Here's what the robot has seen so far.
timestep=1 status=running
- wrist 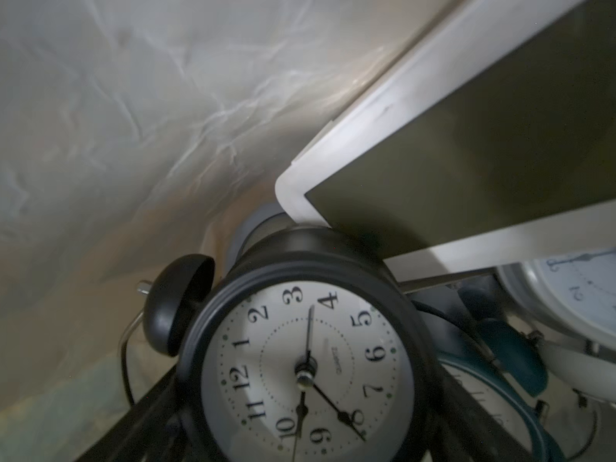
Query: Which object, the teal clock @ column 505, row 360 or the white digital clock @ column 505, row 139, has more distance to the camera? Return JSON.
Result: {"result": "teal clock"}
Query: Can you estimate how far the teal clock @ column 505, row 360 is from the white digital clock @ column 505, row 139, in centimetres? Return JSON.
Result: {"result_cm": 10}
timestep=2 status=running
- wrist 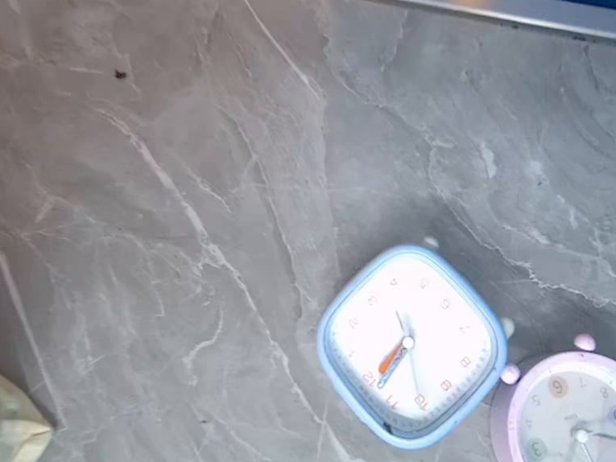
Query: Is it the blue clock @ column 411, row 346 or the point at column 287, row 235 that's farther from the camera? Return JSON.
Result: {"result": "point at column 287, row 235"}
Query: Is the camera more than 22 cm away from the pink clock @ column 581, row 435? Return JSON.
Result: {"result": true}
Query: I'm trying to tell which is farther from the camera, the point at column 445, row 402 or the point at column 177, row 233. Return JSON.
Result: {"result": "point at column 177, row 233"}
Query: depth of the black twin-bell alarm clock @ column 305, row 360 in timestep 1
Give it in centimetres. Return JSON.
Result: {"result_cm": 9}
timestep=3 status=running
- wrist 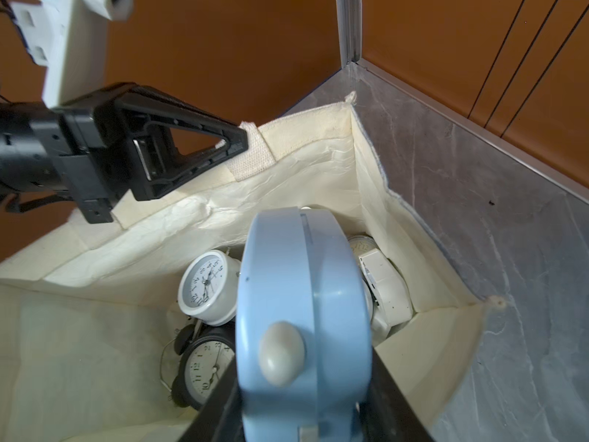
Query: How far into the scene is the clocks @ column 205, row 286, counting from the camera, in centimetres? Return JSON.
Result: {"result_cm": 33}
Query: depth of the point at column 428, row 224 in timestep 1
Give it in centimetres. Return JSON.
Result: {"result_cm": 10}
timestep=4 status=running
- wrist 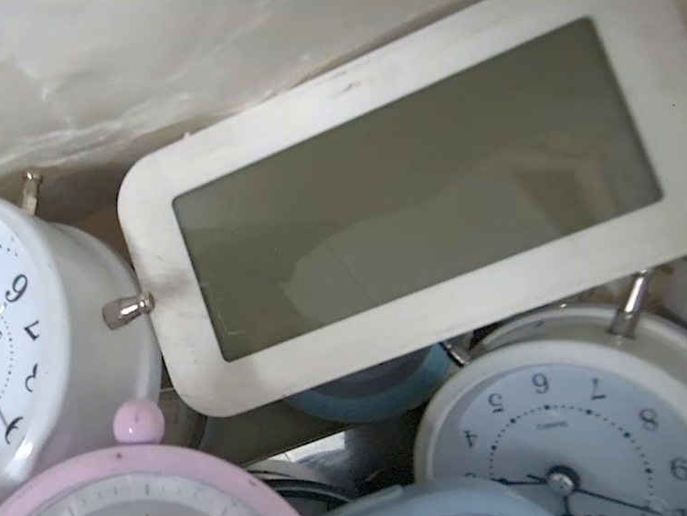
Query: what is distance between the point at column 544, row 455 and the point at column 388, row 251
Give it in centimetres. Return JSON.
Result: {"result_cm": 7}
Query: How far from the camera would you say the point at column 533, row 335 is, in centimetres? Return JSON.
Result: {"result_cm": 19}
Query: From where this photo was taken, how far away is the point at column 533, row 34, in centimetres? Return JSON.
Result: {"result_cm": 18}
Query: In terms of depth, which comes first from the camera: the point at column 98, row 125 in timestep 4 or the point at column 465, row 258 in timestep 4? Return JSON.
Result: {"result": "point at column 98, row 125 in timestep 4"}
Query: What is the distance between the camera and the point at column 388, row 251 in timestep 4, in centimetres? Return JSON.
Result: {"result_cm": 17}
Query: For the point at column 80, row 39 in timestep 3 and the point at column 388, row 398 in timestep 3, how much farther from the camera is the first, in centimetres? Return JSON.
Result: {"result_cm": 8}
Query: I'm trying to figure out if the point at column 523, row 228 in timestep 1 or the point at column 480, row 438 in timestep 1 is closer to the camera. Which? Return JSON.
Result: {"result": "point at column 480, row 438 in timestep 1"}
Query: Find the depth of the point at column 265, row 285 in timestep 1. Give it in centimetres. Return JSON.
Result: {"result_cm": 9}
